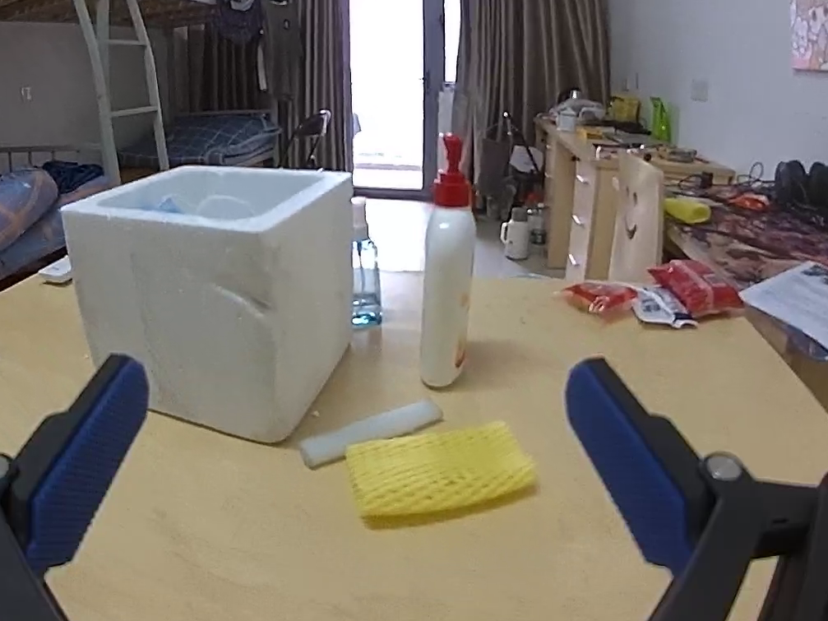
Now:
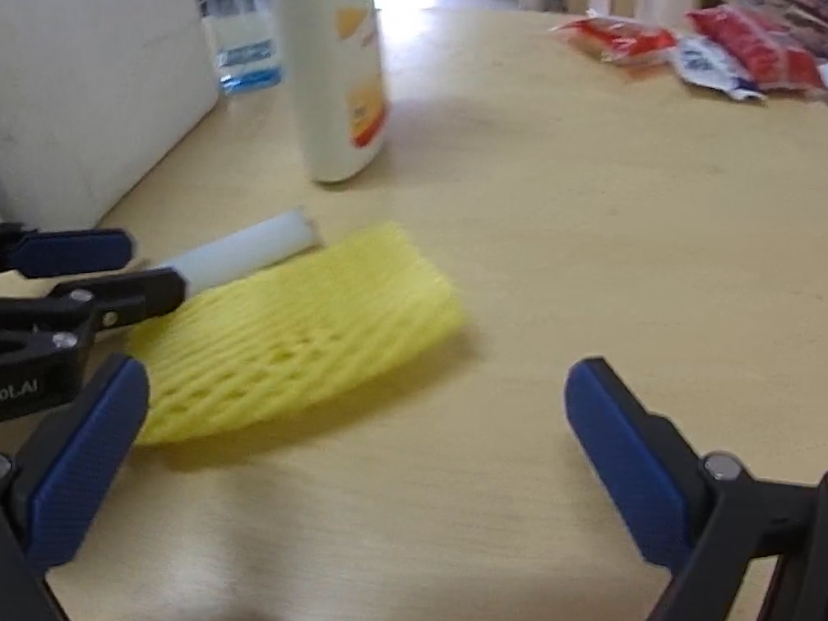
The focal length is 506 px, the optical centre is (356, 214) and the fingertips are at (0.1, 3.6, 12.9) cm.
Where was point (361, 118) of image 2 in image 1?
[459, 352]
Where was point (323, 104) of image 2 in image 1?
[443, 343]
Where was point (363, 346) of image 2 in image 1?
[490, 484]
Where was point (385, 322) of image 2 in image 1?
[502, 474]
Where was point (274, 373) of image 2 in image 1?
[447, 490]
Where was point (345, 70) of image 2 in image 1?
[458, 324]
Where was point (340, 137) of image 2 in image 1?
[450, 363]
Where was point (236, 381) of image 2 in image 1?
[428, 491]
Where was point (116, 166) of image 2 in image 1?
[320, 371]
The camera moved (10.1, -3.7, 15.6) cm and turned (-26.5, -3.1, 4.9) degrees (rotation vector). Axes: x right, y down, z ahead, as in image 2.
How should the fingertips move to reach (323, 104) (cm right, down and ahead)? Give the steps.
Same point in image 1: (443, 343)
Lens distortion: small
Without the rotation = (443, 343) rotated by (26.5, 3.1, -4.9) degrees = (472, 96)
Shift in x = 472 - 323 = 149 px
Pixels from centre = 472 - 356 = 116 px
Depth = (focal length * move right - pixels from centre * move ahead) / shift = (506 * 10.1 - 116 * 15.6) / 149 = (5110.6 - 1809.6) / 149 = 3301 / 149 = 22.2 cm
Right of the camera = (x - centre x) * depth / focal length = (323 - 356) * 22.2 / 506 = -1.4 cm
Down from the camera = (y - centre y) * depth / focal length = (104 - 214) * 22.2 / 506 = -4.8 cm
Offset = (right, down, depth) - fingertips = (-1.4, -4.8, 22.2) - (0.1, 3.6, 12.9) = (-1.5, -8.4, 9.3) cm
Would the fingertips close on that exact spot? no
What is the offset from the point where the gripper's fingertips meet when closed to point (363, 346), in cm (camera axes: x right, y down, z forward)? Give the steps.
Same point in image 1: (490, 484)
Lens distortion: too large to triangulate
Depth by eye ~ 15.5 cm
Right of the camera = (x - centre x) * depth / focal length = (363 - 356) * 15.5 / 506 = 0.2 cm
Down from the camera = (y - centre y) * depth / focal length = (346 - 214) * 15.5 / 506 = 4.0 cm
Offset = (right, down, depth) - fingertips = (0.2, 4.0, 15.5) - (0.1, 3.6, 12.9) = (0.1, 0.4, 2.6) cm
Would the fingertips close on that exact spot? no
